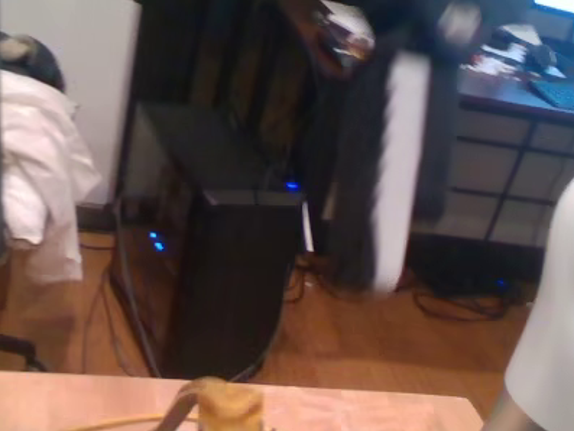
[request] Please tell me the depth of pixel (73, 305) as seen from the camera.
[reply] 6.6 feet
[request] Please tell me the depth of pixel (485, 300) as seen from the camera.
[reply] 8.4 feet
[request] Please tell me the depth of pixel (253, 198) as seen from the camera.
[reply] 5.4 feet
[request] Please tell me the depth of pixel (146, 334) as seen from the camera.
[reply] 6.2 feet
